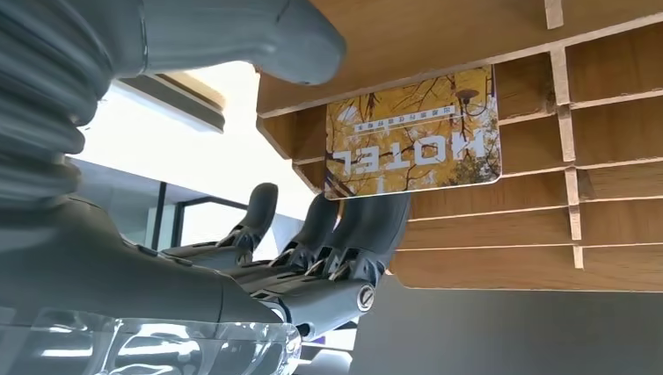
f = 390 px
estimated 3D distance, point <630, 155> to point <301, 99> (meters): 0.109
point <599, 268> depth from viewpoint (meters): 0.183
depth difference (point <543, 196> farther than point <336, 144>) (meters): 0.026
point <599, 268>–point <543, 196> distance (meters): 0.059
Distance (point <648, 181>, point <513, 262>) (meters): 0.079
